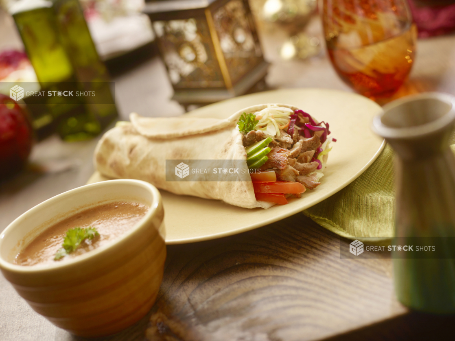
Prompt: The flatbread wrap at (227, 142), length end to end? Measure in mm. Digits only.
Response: 200

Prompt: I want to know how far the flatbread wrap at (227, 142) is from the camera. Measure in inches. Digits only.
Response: 19.9

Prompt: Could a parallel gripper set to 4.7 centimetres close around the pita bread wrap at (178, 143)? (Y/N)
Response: N

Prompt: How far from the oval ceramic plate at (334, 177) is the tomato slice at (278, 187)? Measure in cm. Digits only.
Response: 4.5

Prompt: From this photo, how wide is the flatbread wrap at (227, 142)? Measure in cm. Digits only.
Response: 6.9

